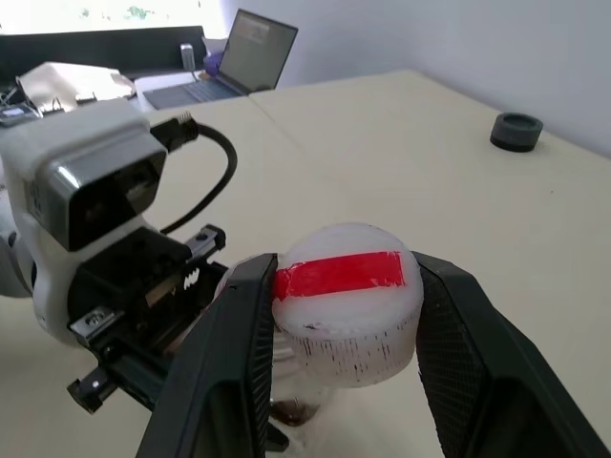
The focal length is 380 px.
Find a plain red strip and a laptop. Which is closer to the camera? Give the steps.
Plain red strip: at (366, 271), depth ≈ 8.2 cm
Laptop: at (260, 42), depth ≈ 94.5 cm
Compare the depths: 8.2 < 94.5
Closer to the camera: plain red strip
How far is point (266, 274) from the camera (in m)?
0.084
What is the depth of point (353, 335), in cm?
7.6
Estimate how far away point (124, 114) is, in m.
0.136
